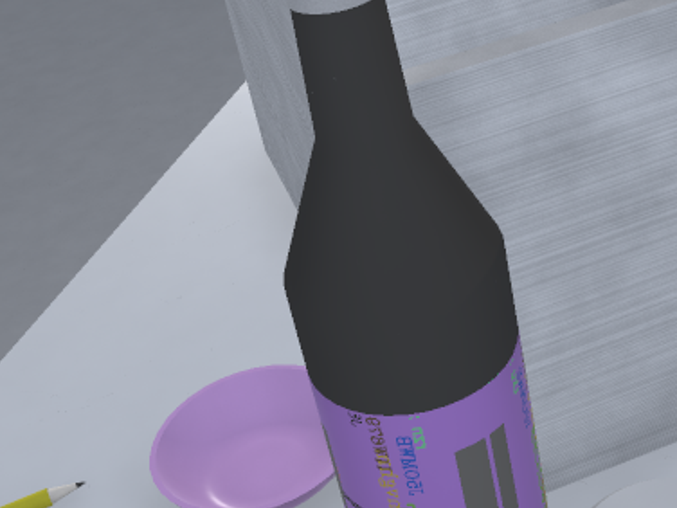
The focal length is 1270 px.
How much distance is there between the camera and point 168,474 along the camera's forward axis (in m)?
0.620

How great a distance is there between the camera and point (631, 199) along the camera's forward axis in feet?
1.684

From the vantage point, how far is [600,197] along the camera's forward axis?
50.8 centimetres

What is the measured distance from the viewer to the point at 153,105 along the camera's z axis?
2.861 metres

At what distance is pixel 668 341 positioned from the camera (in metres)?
0.558

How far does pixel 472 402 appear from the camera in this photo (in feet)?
1.385

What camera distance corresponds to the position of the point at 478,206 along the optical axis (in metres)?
0.418
